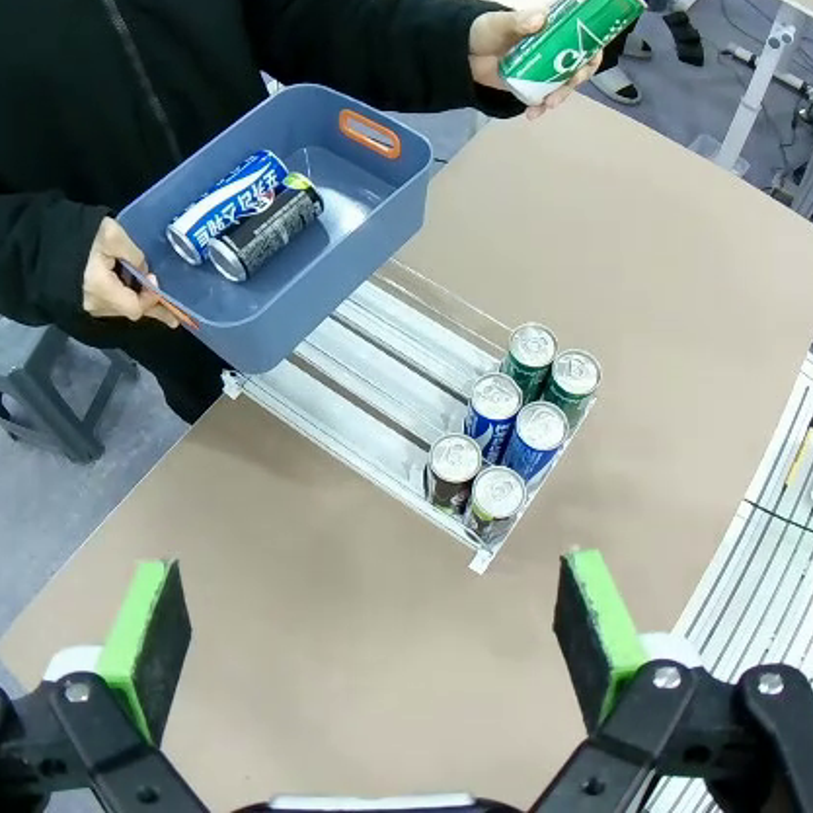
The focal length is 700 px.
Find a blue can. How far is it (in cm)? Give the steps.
Position in the image: (242, 193)
Edges: (176, 249), (281, 162)
Size in pixels = sqrt((281 - 176)^2 + (249 - 162)^2) = 136 px
True size ≈ 13.5 cm
Depth = focal length * true size / size in pixels = 700 * 13.5 / 136 = 69.5 cm
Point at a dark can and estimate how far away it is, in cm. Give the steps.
Position in the image: (238, 256)
Edges: (219, 269), (313, 187)
Size in pixels = sqrt((313 - 219)^2 + (269 - 187)^2) = 125 px
True size ≈ 11.9 cm
Depth = focal length * true size / size in pixels = 700 * 11.9 / 125 = 66.6 cm
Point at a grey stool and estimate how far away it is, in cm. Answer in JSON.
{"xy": [12, 359], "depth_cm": 143.2}
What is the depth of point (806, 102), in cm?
236.5
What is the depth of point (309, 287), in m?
0.583
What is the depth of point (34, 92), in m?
0.580
